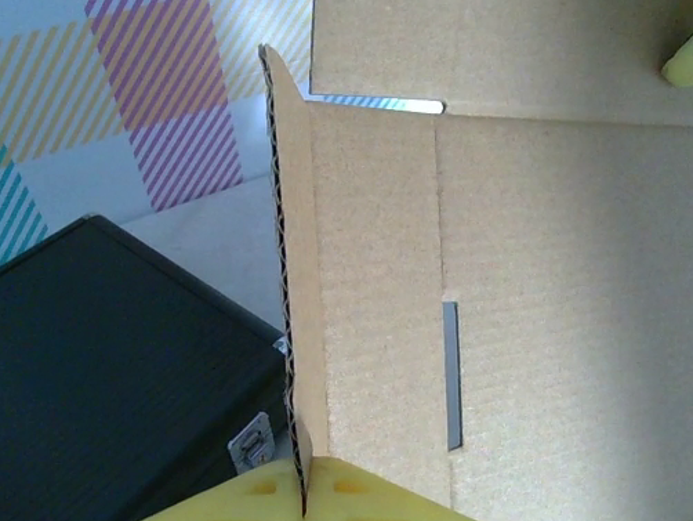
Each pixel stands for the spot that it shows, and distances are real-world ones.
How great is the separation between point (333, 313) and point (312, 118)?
0.161 ft

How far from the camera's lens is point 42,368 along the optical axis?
27.1 centimetres

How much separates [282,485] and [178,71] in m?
0.406

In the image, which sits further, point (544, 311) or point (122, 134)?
point (122, 134)

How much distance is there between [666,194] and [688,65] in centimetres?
4.2

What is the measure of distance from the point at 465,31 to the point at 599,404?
0.400ft

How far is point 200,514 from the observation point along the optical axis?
0.068m

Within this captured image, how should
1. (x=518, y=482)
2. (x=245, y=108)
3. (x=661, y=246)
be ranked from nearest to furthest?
(x=518, y=482) → (x=661, y=246) → (x=245, y=108)

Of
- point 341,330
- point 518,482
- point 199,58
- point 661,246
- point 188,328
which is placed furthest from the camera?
point 199,58

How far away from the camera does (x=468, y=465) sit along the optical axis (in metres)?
0.154

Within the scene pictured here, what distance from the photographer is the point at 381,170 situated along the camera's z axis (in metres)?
0.145

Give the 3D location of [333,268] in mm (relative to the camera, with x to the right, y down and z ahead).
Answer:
(-4, 2, 138)

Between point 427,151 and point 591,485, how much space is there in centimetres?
11.9

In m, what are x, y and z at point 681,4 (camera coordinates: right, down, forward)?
(0.104, -0.079, 0.181)

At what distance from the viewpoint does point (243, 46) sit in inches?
17.11

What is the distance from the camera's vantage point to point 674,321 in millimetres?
196

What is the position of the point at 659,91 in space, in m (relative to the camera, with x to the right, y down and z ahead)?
(0.101, -0.055, 0.187)

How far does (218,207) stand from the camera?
18.75 inches

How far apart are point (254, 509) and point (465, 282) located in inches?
3.94

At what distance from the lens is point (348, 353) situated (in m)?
0.138

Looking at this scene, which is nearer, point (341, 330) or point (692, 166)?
point (341, 330)

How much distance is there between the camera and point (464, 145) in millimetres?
158

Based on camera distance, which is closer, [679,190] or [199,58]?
[679,190]
